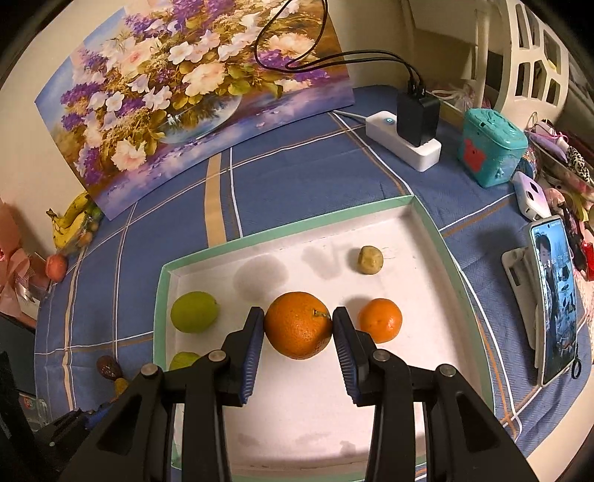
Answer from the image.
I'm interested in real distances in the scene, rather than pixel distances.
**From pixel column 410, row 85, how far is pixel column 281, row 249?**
23.7 cm or so.

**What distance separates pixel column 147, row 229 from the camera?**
I'd estimate 32.0 cm.

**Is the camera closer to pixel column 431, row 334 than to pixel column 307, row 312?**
no

